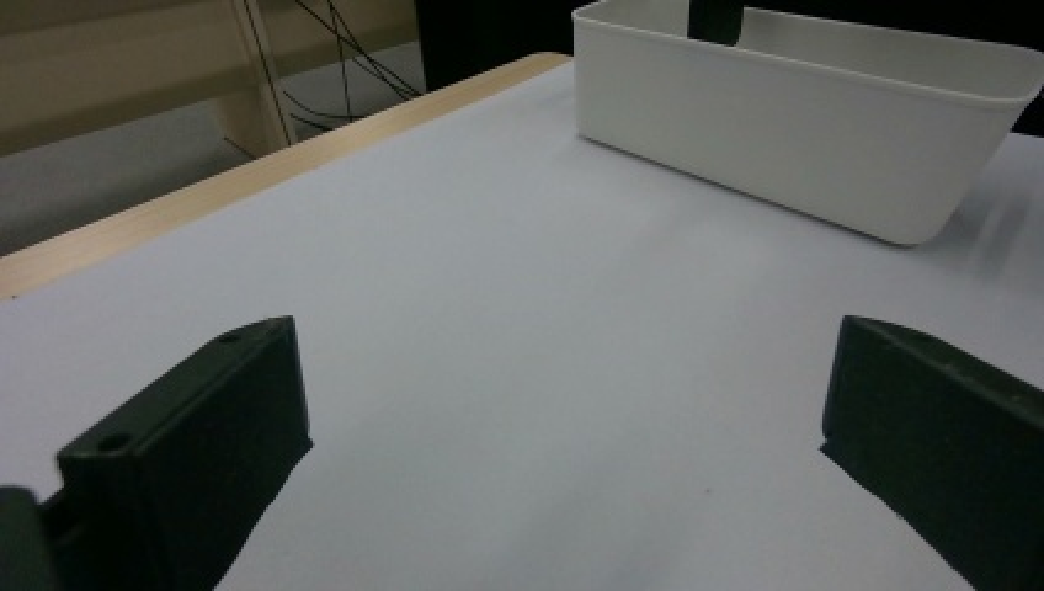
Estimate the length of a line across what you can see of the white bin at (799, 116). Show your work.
Real span ≈ 26.1 cm
Edges: (576, 90), (995, 150)
Apparent span = √((995 - 576)² + (150 - 90)²) = 423 px
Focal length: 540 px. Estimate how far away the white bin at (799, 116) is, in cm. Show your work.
Distance from the camera = focal length · real span / apparent span = 540 · 26.1 / 423 = 33.3 cm
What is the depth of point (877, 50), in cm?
35.4
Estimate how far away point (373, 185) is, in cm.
39.6
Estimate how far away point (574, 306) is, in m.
0.294
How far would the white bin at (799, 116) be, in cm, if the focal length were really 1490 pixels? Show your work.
Distance from the camera = focal length · real span / apparent span = 1490 · 26.1 / 423 = 91.9 cm
